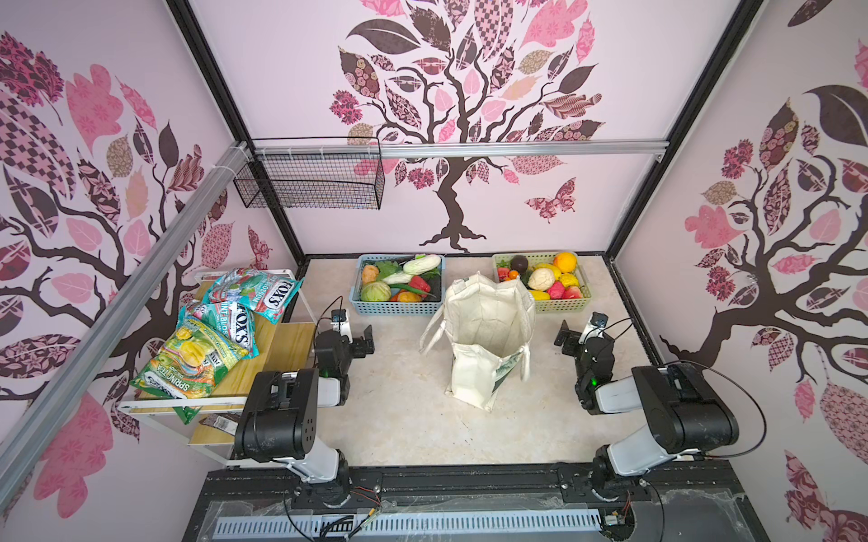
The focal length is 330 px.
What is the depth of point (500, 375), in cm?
77.1
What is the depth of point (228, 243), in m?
0.860
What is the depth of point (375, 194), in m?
0.855
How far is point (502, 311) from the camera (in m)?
0.975
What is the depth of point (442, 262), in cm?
109.7
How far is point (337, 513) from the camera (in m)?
0.737
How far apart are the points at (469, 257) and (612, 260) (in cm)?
56.2
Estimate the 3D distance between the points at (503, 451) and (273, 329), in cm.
60.8
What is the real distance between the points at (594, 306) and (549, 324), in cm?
17.9
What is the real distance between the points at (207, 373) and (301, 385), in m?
0.182
